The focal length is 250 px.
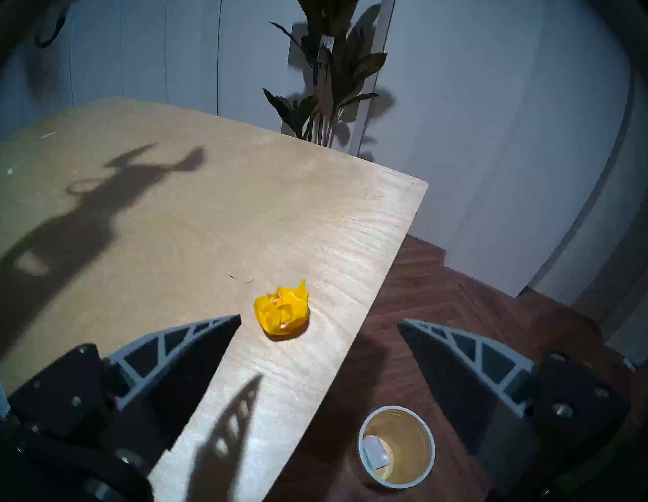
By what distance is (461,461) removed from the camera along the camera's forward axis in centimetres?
69.9

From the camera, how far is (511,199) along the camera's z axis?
3.899ft

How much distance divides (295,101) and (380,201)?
4.260 ft

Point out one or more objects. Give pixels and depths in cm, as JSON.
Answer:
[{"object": "small round cream trash bin", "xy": [411, 433], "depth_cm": 63.3}, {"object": "light wooden table", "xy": [208, 227], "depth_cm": 26.2}, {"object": "yellow crumpled scrap", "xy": [282, 312], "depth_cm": 16.9}, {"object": "pale blue-white packet", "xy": [376, 455], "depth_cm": 68.2}]

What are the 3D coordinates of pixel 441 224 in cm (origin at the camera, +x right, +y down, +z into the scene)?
(77.9, -17.2, 161.6)

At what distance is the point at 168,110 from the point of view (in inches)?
24.59

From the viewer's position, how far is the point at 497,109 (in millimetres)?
1155

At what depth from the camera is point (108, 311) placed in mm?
165

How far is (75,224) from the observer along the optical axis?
22.9 centimetres

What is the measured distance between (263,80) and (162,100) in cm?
95.5

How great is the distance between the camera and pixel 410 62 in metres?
1.241

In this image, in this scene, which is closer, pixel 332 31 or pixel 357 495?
pixel 357 495

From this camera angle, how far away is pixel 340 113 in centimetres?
138.5

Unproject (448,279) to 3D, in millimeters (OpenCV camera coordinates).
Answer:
(735, 169, 1445)

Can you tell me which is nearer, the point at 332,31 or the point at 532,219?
the point at 332,31

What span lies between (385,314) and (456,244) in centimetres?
66.7

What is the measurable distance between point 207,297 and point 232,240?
0.246 ft

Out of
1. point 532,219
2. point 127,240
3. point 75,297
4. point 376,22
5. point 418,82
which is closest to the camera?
point 75,297
